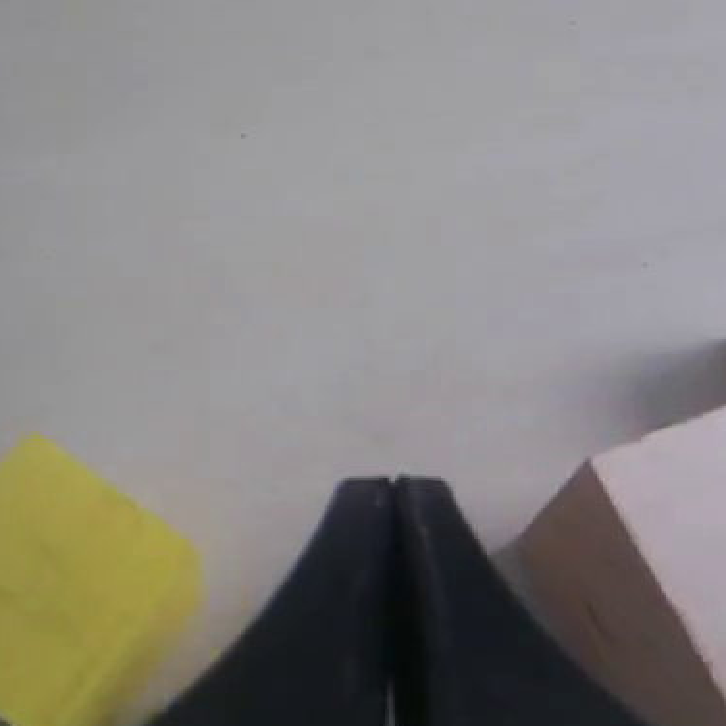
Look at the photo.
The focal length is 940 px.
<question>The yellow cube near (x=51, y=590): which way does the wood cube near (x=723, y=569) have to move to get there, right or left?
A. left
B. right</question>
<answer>A. left</answer>
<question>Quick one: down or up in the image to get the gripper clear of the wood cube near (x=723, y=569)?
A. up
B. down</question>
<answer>A. up</answer>
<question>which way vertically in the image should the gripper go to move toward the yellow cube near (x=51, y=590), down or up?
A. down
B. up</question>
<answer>A. down</answer>
